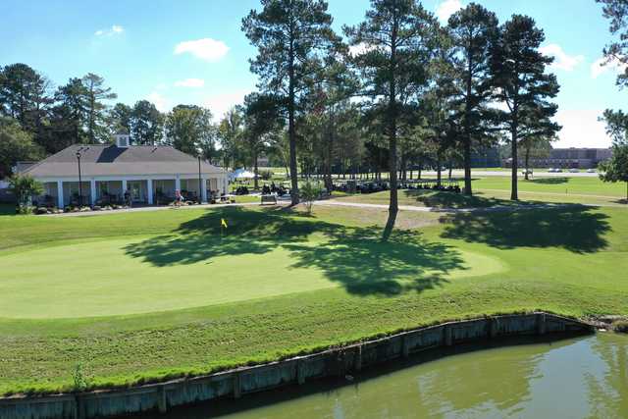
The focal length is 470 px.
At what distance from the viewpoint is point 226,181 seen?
53062mm

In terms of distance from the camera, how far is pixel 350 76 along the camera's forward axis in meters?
31.1

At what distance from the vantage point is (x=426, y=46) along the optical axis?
2922cm

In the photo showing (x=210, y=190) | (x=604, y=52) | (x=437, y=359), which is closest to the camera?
(x=437, y=359)

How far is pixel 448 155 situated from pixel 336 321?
5021 cm

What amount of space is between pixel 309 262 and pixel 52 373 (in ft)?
33.5

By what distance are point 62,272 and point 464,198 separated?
31971 mm

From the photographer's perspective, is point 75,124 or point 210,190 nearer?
point 210,190

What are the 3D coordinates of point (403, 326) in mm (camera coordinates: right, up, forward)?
(2524, -3283, 13141)

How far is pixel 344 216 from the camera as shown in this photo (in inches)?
1341

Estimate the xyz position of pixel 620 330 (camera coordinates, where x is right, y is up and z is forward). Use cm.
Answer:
(939, -369, 1430)

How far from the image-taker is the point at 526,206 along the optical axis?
121 ft

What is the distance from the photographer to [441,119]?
4041 centimetres

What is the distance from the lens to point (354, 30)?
3014 cm

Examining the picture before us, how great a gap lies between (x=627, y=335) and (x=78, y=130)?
77332 mm

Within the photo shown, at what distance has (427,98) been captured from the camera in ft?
98.7

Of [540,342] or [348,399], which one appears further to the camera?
[540,342]

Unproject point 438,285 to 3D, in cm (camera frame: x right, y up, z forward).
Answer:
(421, -256, 1585)

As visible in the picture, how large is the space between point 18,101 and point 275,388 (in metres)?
82.6

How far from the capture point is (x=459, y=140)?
40.9m

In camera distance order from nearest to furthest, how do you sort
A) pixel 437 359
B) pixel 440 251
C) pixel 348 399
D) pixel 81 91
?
pixel 348 399
pixel 437 359
pixel 440 251
pixel 81 91

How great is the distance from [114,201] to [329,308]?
33.5 m
